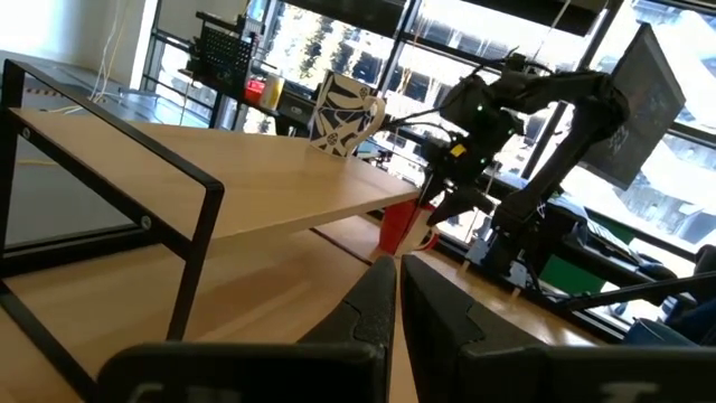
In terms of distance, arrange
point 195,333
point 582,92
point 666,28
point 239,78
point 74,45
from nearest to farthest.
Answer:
point 195,333 < point 582,92 < point 239,78 < point 666,28 < point 74,45

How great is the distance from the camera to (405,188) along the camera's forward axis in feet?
1.646

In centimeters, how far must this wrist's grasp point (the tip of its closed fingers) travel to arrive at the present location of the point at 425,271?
1.8

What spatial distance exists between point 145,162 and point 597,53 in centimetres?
308.8

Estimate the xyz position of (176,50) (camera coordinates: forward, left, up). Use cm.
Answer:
(334.2, 172.2, 143.6)

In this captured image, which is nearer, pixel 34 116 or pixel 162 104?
pixel 34 116

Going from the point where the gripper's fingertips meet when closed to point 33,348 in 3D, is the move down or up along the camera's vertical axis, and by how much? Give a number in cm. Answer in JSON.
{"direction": "down", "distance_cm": 8.3}

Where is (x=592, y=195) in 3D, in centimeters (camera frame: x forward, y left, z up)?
(290.9, -187.1, 8.0)

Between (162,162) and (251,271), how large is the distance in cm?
22.6

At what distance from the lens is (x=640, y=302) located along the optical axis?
0.746 meters

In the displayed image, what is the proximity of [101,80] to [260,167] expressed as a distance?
3.881m

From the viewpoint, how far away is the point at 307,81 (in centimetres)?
348.7

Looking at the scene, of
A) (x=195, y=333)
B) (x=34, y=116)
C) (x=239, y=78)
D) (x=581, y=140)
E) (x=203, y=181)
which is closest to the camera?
(x=203, y=181)

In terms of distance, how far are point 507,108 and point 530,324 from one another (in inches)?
14.37

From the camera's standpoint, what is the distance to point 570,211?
111.3cm

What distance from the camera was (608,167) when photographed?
42.83 inches

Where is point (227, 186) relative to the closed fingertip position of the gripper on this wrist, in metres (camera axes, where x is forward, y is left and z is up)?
(0.156, 0.108, 0.033)

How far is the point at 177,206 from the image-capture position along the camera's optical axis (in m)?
0.204

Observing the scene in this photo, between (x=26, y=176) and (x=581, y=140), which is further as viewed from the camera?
(x=581, y=140)

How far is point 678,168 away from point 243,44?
321.8cm

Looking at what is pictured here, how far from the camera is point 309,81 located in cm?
347.9

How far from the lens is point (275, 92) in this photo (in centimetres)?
222.3

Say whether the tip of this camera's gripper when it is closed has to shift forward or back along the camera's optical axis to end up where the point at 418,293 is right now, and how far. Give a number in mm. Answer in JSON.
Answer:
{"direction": "back", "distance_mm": 29}

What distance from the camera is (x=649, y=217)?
280.7 centimetres

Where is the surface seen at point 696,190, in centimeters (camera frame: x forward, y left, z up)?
(268.5, -251.3, 10.8)

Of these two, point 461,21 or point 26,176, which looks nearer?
point 26,176

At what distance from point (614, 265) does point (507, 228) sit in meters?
0.588
